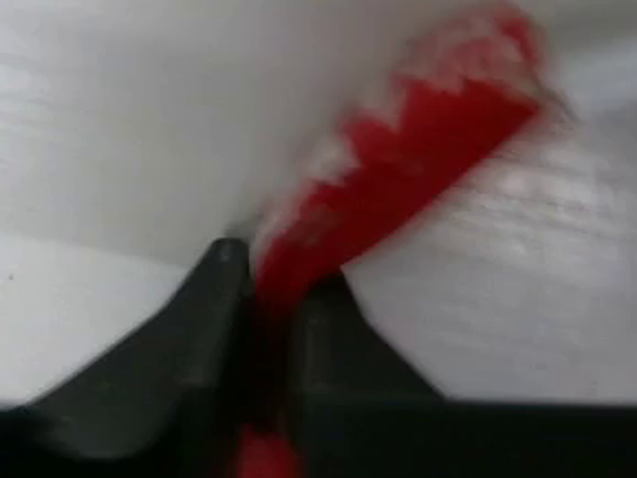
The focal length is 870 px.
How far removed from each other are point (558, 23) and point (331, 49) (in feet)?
0.110

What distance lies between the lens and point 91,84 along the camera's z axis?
132mm

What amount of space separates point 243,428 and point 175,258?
0.135 feet

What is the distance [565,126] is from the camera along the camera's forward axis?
0.138 m

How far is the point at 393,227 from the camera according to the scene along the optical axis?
13.6 centimetres

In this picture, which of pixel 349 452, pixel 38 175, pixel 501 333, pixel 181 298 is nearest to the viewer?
pixel 349 452

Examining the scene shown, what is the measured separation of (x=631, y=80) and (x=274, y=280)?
0.061 m

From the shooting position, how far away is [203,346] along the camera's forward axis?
9.8cm

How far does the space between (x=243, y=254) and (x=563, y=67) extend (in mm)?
56

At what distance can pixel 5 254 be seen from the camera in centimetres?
14.8

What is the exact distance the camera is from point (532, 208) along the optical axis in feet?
0.481

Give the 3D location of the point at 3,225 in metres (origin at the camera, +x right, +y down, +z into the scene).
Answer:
(-0.053, -0.002, 0.145)

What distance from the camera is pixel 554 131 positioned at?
138 mm

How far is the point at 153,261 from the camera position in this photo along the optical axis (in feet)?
0.492

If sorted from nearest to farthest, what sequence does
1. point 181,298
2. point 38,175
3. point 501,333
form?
1. point 181,298
2. point 38,175
3. point 501,333

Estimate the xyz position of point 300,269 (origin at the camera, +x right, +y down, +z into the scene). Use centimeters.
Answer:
(-0.3, 0.4, 12.5)

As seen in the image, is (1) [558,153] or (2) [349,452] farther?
(1) [558,153]

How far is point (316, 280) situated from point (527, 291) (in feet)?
0.163

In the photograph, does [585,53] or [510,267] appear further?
[510,267]

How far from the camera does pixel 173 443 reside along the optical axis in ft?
0.219

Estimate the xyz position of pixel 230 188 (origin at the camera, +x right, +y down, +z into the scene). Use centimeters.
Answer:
(-1.5, -0.8, 14.3)

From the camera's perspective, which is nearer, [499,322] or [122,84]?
[122,84]

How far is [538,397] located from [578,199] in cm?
4.4
